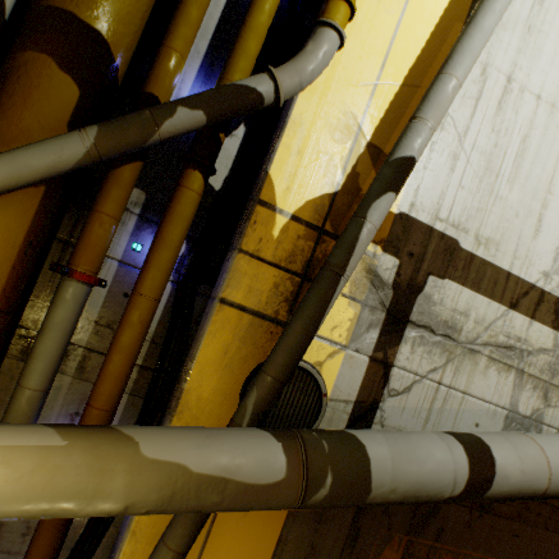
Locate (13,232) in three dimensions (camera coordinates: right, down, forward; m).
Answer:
(-1.91, -0.33, 2.93)

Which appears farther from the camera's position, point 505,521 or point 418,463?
point 505,521

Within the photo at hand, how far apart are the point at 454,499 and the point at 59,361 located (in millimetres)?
3189

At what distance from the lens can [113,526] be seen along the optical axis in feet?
12.0

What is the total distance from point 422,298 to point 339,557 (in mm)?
2658

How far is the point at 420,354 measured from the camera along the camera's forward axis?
4126 mm

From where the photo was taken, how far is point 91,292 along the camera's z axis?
12.0ft

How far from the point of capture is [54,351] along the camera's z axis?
3209mm

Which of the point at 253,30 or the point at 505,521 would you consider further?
the point at 505,521

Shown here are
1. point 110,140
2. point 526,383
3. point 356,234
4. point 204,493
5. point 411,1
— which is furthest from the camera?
point 526,383

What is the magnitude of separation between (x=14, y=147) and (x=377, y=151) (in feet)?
9.97

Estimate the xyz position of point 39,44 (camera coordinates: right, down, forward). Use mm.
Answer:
(-1707, -1655, 2987)

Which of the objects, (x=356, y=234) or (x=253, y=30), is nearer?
(x=356, y=234)

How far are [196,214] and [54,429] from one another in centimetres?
230

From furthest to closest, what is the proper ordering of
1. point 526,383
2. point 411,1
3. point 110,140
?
point 526,383
point 411,1
point 110,140

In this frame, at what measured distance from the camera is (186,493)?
2.25 metres

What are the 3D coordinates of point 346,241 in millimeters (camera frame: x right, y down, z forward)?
(547, -305, 3417)

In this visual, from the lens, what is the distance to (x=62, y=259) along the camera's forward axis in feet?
11.8

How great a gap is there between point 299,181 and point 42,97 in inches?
81.9

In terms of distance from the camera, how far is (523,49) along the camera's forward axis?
15.0 feet

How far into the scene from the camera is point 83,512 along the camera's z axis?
2.13 meters

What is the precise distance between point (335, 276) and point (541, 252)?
2.76 meters

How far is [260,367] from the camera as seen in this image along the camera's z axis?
11.9ft
